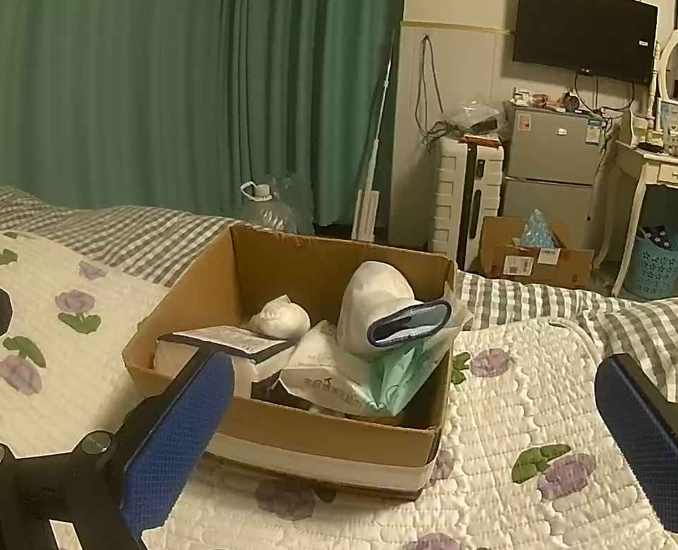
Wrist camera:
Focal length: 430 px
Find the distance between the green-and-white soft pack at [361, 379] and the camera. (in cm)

~30.3 cm.

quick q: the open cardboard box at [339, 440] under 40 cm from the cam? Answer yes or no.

Yes.

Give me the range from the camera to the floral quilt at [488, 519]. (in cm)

~26.8 cm.

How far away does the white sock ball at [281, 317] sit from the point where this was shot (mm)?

~375 mm.

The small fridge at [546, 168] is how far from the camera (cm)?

~160.7 cm.

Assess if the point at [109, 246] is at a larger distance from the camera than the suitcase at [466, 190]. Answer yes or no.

No.

